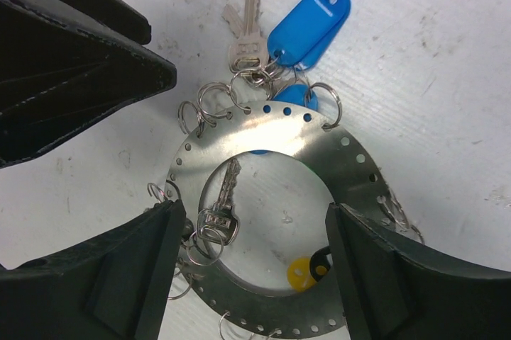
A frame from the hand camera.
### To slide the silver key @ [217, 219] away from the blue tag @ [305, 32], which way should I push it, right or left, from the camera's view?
Left.

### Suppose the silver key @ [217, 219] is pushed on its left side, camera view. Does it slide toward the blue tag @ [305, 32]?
Yes.

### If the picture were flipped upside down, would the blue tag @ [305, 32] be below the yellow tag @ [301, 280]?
Yes.

